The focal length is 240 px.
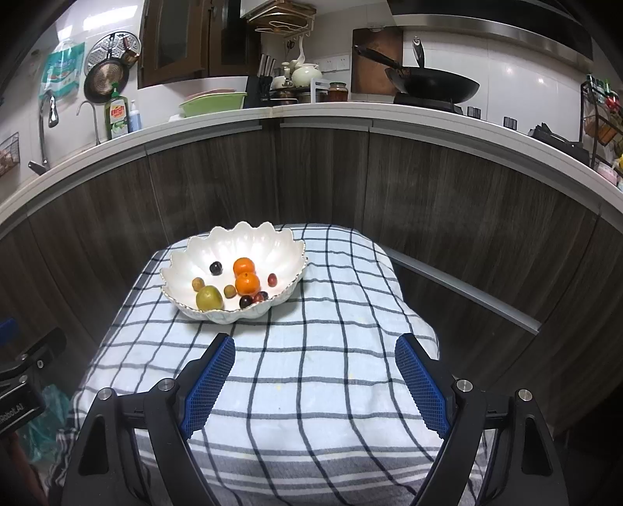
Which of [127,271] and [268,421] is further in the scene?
[127,271]

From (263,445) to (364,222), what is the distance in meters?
0.595

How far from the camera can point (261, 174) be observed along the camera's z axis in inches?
31.34

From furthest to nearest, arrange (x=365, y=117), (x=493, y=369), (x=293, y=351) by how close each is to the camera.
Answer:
(x=493, y=369)
(x=365, y=117)
(x=293, y=351)

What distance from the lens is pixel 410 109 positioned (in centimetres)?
39.9

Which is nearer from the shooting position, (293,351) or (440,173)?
(293,351)

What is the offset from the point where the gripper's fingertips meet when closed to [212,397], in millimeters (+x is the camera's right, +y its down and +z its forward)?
(-41, 14, -50)

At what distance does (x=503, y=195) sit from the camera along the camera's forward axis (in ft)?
1.197

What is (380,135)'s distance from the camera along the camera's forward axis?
505 mm

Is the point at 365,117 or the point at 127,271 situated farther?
the point at 127,271

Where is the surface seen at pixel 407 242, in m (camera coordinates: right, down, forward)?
(0.244, -0.069, 0.596)

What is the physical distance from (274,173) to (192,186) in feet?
1.042

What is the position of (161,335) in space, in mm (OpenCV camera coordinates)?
(-267, 116, 348)

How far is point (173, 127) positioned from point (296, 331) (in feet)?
1.967

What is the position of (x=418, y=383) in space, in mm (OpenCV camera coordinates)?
(42, 46, 83)

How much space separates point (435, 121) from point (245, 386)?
1.901 feet

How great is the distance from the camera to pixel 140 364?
29.4 cm

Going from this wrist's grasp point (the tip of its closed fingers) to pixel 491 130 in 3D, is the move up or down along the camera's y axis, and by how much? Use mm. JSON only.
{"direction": "up", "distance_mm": 297}

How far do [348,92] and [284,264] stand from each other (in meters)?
1.034

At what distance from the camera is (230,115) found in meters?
0.581

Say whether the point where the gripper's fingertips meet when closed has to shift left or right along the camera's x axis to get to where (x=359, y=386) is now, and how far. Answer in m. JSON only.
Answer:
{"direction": "right", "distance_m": 0.058}

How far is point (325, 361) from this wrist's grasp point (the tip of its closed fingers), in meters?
0.217

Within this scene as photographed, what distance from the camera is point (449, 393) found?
0.065 m

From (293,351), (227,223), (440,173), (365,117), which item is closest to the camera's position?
(293,351)

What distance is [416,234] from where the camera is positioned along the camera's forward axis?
1.861 feet

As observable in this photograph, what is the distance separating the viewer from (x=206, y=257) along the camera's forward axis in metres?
0.496

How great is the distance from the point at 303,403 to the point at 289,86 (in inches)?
53.62
